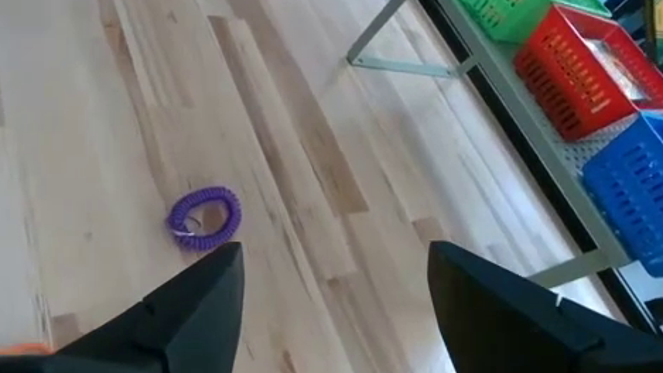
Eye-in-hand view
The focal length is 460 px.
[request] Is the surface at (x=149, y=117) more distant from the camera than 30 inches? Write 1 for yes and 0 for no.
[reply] 0
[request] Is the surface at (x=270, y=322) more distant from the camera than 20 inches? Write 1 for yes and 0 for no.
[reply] 0
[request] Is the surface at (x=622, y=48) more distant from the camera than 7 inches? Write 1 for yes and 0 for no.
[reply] 1
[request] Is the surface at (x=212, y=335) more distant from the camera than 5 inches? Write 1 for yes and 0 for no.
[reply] 0
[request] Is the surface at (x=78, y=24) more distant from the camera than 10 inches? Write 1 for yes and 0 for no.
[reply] 1
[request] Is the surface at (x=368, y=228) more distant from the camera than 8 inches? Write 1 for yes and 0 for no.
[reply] 1
